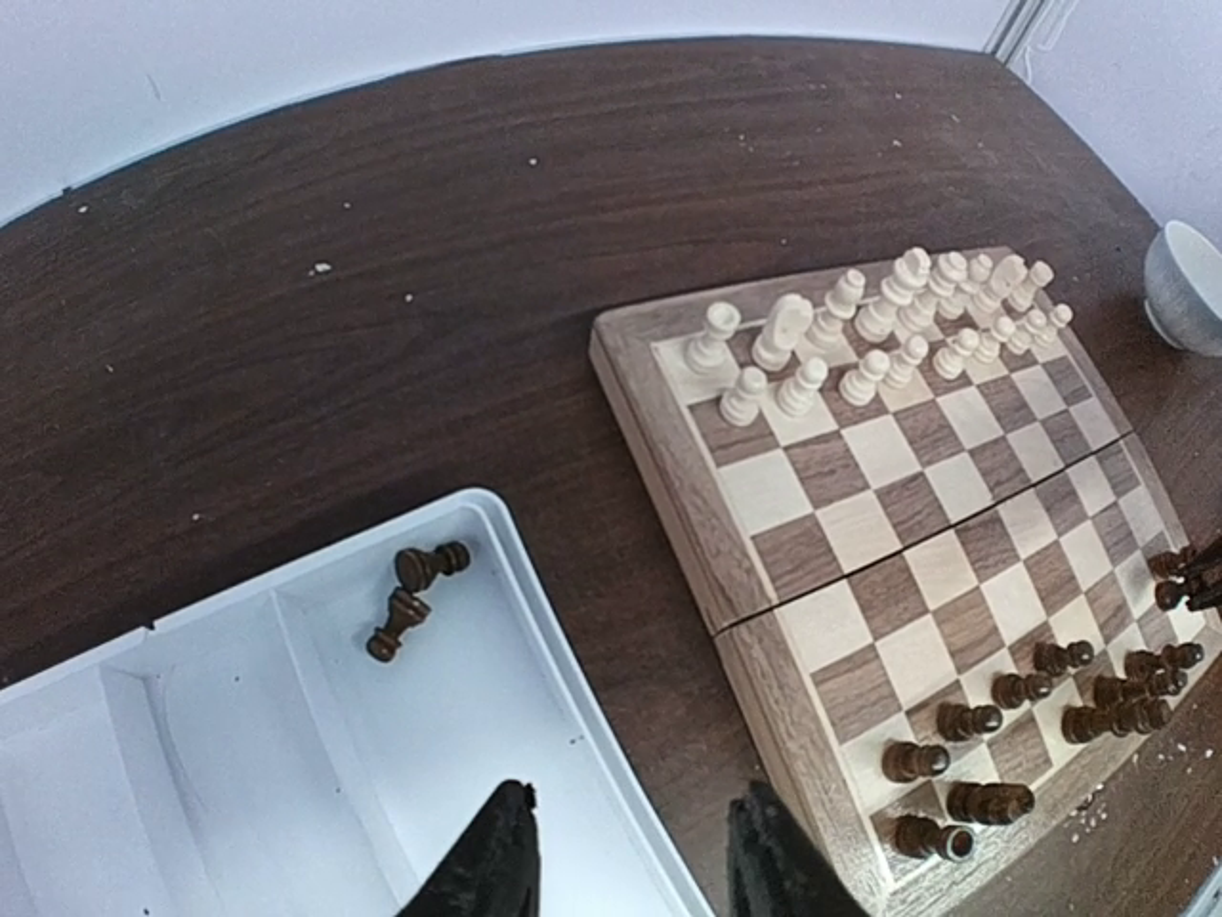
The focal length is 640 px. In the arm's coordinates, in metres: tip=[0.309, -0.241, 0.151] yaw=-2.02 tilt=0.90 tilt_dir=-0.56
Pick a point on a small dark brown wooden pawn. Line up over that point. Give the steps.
Small dark brown wooden pawn: pixel (961, 721)
Spot straight below the gripper: (579, 791)
Error right in the picture ≈ 0.140 m
Error up in the picture ≈ 0.019 m
Picture right, in the arm's axes = (cos(yaw), sin(yaw)) = (cos(-2.02), sin(-2.02)) = (-0.434, -0.901)
Picture up, in the arm's axes = (-sin(yaw), cos(yaw)) = (0.901, -0.434)
Move = error right * picture right + error up * picture up = 0.140 * (-0.434, -0.901) + 0.019 * (0.901, -0.434) = (-0.044, -0.134) m
Target = tip + move = (0.309, -0.241) + (-0.044, -0.134) = (0.265, -0.375) m
Distance to move = sqrt((-0.044)^2 + (-0.134)^2) = 0.141 m
Lined up already (within 0.02 m)? 0.141 >= 0.02, so no
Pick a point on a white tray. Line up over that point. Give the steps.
White tray: pixel (222, 763)
Spot straight below the gripper: (579, 791)
Error right in the picture ≈ -0.137 m
Error up in the picture ≈ -0.006 m (as if seen from straight overhead; perspective puts the point's pixel above the landing spot)
Picture right, in the arm's axes = (cos(yaw), sin(yaw)) = (cos(-2.02), sin(-2.02)) = (-0.434, -0.901)
Picture up, in the arm's axes = (-sin(yaw), cos(yaw)) = (0.901, -0.434)
Move = error right * picture right + error up * picture up = -0.137 * (-0.434, -0.901) + (-0.006) * (0.901, -0.434) = (0.054, 0.126) m
Target = tip + move = (0.309, -0.241) + (0.054, 0.126) = (0.363, -0.115) m
Distance to move = sqrt(0.054^2 + 0.126^2) = 0.137 m
Lined up already (within 0.02 m)? 0.137 >= 0.02, so no
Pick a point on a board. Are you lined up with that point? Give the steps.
Board: pixel (881, 558)
Spot straight below the gripper: (579, 791)
Error right in the picture ≈ 0.117 m
Error up in the picture ≈ 0.087 m
Picture right, in the arm's axes = (cos(yaw), sin(yaw)) = (cos(-2.02), sin(-2.02)) = (-0.434, -0.901)
Picture up, in the arm's axes = (-sin(yaw), cos(yaw)) = (0.901, -0.434)
Move = error right * picture right + error up * picture up = 0.117 * (-0.434, -0.901) + 0.087 * (0.901, -0.434) = (0.028, -0.143) m
Target = tip + move = (0.309, -0.241) + (0.028, -0.143) = (0.337, -0.384) m
Distance to move = sqrt(0.028^2 + (-0.143)^2) = 0.146 m
Lined up (within 0.02 m)? 0.146 >= 0.02, so no
